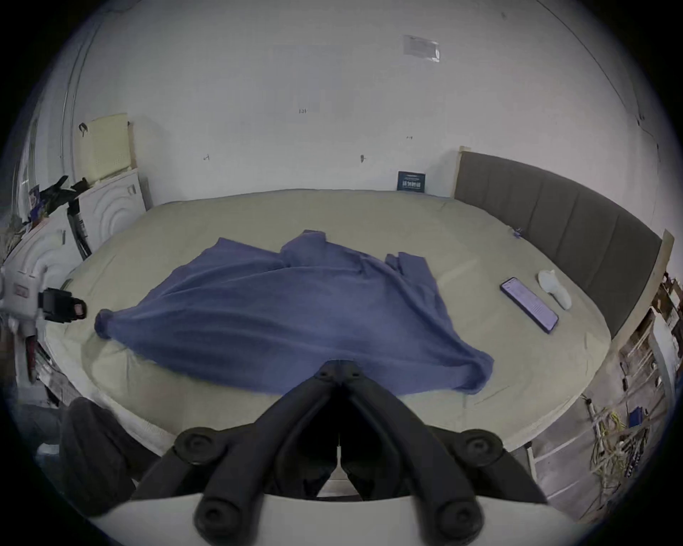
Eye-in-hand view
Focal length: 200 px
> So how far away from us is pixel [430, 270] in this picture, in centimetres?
41.3 centimetres
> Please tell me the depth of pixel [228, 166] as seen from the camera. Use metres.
1.013 metres
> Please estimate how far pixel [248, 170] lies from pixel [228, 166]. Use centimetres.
14.4 centimetres
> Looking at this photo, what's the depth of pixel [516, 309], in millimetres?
314 millimetres
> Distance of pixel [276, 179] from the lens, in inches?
42.7 inches
